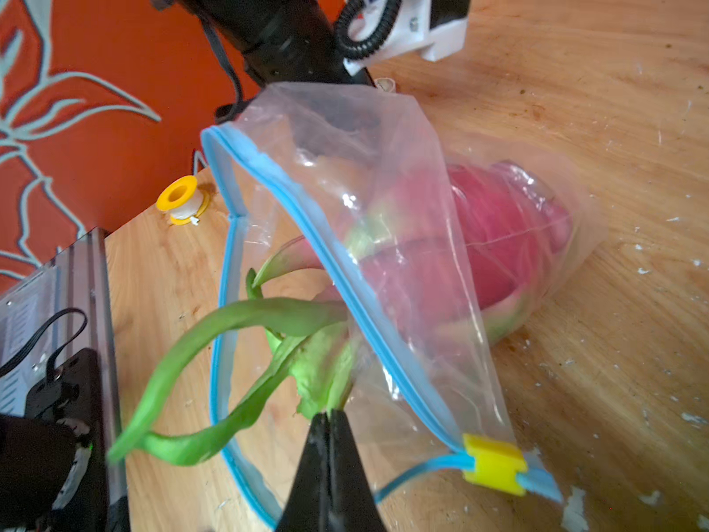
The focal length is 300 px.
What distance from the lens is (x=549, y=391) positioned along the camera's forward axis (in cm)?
18.4

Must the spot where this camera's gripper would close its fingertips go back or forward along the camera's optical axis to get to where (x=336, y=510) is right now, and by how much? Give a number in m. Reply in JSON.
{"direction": "back", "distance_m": 0.035}

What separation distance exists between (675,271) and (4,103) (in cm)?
62.4

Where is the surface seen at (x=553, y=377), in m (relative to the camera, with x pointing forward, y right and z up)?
(0.188, 0.116, -0.061)

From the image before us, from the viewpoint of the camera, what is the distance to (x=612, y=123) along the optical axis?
0.277 metres

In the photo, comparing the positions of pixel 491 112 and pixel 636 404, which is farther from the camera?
pixel 491 112

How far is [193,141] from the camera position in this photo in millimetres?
438

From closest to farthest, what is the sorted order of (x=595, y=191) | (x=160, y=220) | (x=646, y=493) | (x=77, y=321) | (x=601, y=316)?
(x=646, y=493) → (x=601, y=316) → (x=595, y=191) → (x=77, y=321) → (x=160, y=220)

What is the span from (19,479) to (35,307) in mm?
271

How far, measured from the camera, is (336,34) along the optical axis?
205mm

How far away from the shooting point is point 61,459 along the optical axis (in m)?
0.206

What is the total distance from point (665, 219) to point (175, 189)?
18.57 inches

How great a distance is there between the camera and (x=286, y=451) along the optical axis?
0.199 metres

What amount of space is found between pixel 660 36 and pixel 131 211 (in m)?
0.678

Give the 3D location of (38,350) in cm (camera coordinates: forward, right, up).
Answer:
(30.8, -35.7, -8.9)

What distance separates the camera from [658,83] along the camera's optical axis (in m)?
0.287

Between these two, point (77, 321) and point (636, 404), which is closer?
point (636, 404)

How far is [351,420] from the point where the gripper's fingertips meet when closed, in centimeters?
10.2

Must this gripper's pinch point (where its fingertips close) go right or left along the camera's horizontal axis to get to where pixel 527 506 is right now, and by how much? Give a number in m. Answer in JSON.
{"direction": "right", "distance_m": 0.094}

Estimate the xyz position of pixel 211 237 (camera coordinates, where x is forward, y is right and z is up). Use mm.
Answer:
(336, -169, 31)

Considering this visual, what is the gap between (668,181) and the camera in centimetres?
23.5

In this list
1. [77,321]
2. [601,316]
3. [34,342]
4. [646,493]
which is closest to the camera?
[646,493]

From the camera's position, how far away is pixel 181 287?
305mm

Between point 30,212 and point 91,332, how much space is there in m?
0.208

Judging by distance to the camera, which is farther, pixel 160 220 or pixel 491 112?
pixel 160 220

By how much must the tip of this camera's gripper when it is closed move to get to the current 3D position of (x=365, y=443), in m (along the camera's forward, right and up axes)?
(0.091, 0.013, -0.054)

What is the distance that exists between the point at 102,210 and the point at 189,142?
0.160 m
